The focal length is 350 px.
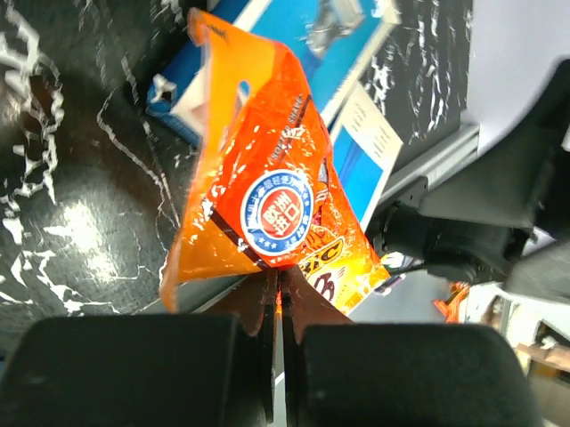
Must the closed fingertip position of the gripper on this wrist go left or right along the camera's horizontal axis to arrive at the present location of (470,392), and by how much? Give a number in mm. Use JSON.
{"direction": "right", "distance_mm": 18}

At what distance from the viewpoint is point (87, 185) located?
0.203m

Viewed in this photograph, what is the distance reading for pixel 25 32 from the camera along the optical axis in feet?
0.552

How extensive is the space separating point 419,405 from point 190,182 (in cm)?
23.5

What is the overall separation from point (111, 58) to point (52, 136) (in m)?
0.055

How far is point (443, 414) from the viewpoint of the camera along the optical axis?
0.029 m

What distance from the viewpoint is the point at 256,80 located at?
0.308 ft

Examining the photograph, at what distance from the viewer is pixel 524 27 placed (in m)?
0.505

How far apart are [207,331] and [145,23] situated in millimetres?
222

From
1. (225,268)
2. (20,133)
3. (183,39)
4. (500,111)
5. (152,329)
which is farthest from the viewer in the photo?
(500,111)

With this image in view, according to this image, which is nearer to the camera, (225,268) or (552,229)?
(225,268)

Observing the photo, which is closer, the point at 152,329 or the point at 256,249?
the point at 152,329

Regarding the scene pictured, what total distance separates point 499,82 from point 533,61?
0.168ft

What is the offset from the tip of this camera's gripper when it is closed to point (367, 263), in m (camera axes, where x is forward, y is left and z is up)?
(0.019, -0.041, -0.003)

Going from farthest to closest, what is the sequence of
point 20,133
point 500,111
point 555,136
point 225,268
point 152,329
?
point 500,111
point 555,136
point 20,133
point 225,268
point 152,329

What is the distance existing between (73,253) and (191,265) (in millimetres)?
150

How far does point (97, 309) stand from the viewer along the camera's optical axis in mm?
223

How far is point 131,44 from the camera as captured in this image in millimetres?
201

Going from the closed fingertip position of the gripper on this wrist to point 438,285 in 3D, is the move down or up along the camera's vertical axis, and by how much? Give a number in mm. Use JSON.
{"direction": "down", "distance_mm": 112}

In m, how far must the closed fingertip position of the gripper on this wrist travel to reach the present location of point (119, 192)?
0.127

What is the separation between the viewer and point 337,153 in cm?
31.0

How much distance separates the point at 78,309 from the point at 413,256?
0.343 meters

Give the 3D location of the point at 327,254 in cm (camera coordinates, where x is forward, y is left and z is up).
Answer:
(14.4, -1.7, -1.6)

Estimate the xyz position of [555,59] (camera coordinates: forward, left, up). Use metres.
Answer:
(0.499, -0.390, 0.229)

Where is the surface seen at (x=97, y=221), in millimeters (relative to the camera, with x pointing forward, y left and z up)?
(211, 115, -3)

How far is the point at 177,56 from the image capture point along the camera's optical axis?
198 mm

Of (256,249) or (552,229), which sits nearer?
(256,249)
